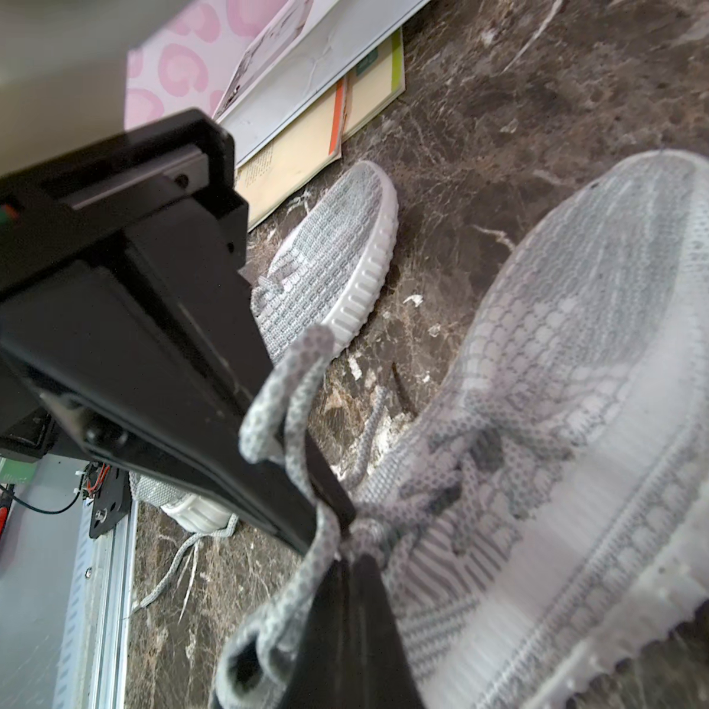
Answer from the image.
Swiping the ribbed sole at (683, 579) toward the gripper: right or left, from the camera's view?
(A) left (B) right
(A) left
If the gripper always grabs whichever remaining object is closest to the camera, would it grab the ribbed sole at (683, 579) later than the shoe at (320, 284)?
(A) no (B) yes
(A) no
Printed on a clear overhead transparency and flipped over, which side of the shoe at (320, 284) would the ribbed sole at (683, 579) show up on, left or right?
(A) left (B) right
(A) left
